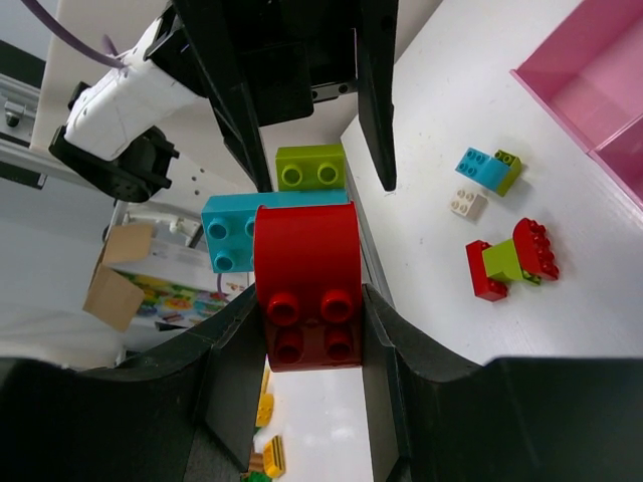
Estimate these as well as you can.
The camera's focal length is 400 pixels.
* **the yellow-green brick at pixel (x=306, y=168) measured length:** 3 cm
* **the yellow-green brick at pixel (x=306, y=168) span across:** 2 cm
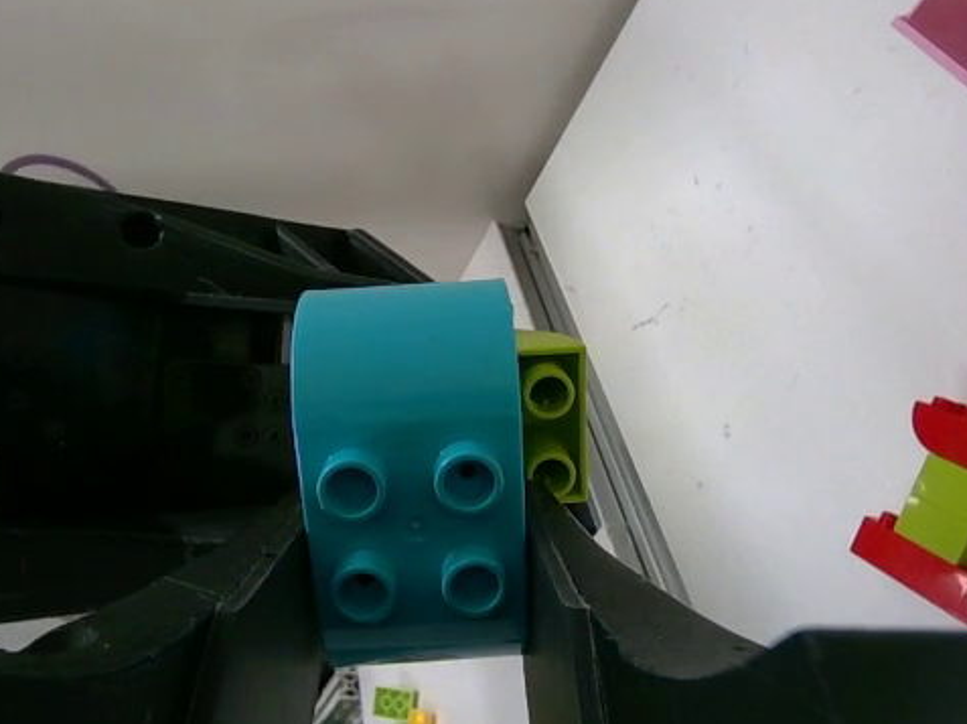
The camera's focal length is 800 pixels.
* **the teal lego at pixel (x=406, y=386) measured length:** 6 cm
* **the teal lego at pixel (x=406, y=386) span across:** 3 cm
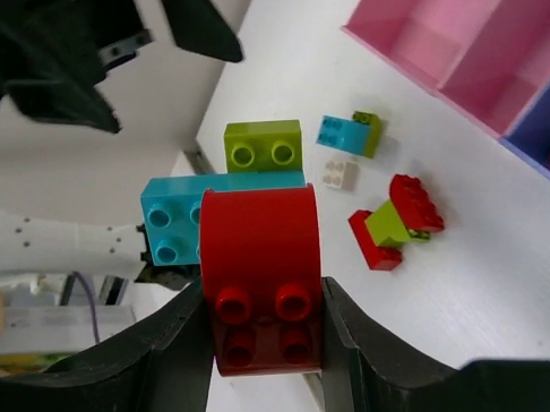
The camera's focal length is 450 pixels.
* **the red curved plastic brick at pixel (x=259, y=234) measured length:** 6 cm
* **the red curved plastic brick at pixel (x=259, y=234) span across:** 3 cm
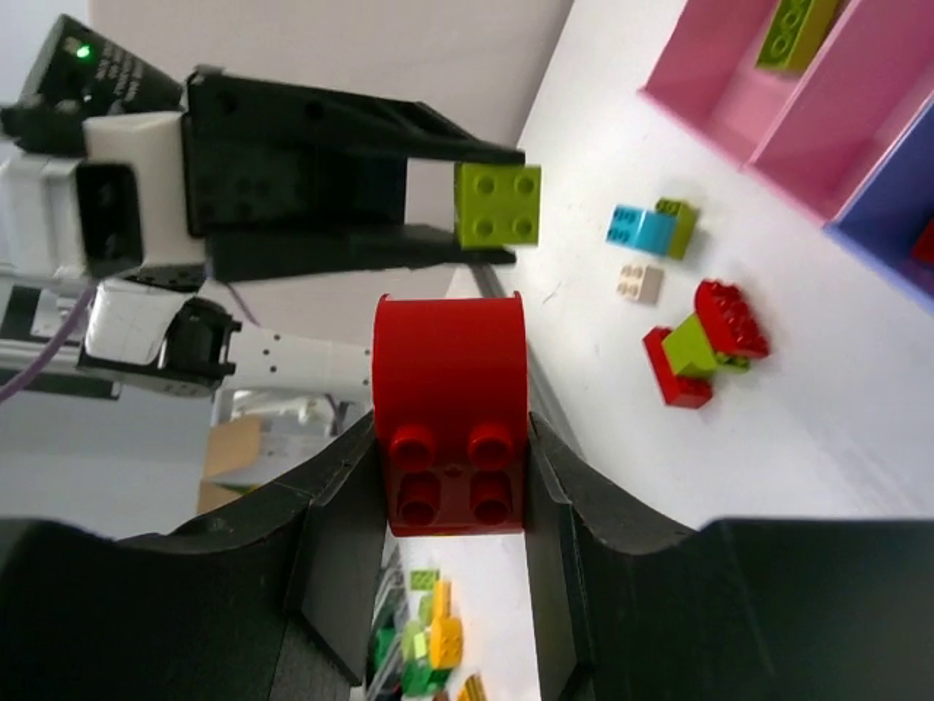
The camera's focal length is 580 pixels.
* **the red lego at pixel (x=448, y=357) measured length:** 5 cm
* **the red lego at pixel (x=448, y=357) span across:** 3 cm
